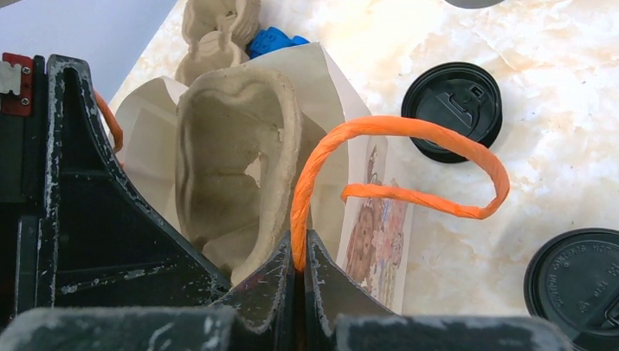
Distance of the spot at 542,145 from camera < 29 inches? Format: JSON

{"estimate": true}

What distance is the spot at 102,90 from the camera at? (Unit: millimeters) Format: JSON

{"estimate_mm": 703}

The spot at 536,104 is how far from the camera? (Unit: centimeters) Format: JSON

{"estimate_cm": 38.5}

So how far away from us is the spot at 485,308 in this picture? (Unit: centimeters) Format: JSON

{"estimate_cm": 34.5}

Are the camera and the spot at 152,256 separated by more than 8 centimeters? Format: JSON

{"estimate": true}

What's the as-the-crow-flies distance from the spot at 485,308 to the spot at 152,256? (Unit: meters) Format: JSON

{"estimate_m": 0.314}

